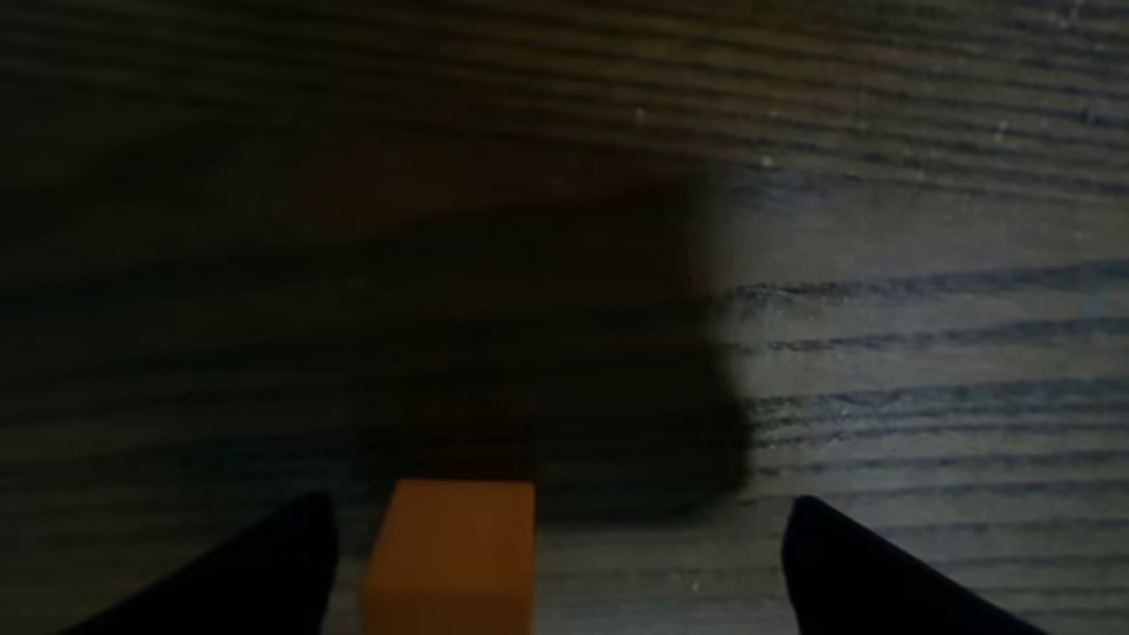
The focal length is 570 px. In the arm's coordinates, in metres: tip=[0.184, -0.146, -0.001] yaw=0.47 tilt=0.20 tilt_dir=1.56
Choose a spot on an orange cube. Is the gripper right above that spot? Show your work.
Orange cube: at (450, 556)
Going straight down, the gripper lands at: (553, 529)
Error right in the picture ≈ -0.016 m
Error up in the picture ≈ 0.000 m
Picture right, in the arm's axes = (cos(yaw), sin(yaw)) = (cos(0.47), sin(0.47)) = (0.892, 0.453)
Picture up, in the arm's axes = (-sin(yaw), cos(yaw)) = (-0.453, 0.892)
Move = error right × picture right + error up × picture up = -0.016 × (0.892, 0.453) + 0.000 × (-0.453, 0.892) = (-0.014, -0.007) m
Target = tip + move = (0.184, -0.146) + (-0.014, -0.007) = (0.170, -0.153) m
Distance to move = √((-0.014)² + (-0.007)²) = 0.016 m
Lined up (within 0.02 m)? 0.016 < 0.02, so yes
